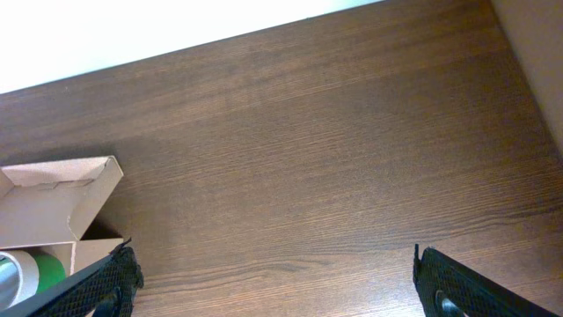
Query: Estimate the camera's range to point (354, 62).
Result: 0.498m.
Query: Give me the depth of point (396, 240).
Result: 0.426m.
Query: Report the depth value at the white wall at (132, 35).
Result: 0.482m.
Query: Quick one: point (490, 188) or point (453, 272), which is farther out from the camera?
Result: Point (490, 188).
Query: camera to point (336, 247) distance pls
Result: 0.431m.
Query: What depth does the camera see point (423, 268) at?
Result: 0.090m.
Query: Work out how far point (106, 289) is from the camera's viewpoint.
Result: 0.077m.
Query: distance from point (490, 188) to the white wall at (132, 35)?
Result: 0.628m.
